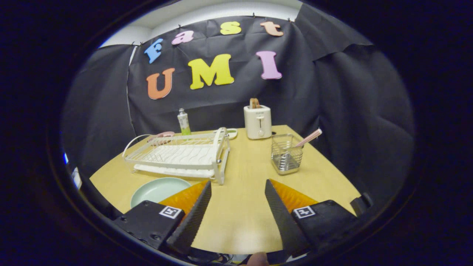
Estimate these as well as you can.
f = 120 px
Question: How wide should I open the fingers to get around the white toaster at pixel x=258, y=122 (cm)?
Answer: The white toaster at pixel x=258, y=122: about 12.6 cm.

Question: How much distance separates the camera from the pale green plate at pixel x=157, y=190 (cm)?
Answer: I'd estimate 24.0 cm.

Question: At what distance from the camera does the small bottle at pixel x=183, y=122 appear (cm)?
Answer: Roughly 62.0 cm from the viewpoint.

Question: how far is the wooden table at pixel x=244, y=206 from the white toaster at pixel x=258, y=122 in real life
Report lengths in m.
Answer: roughly 0.427 m

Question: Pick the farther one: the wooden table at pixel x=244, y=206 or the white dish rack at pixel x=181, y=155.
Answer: the white dish rack

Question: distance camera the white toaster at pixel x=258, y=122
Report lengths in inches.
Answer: Estimated at 21.7 in.

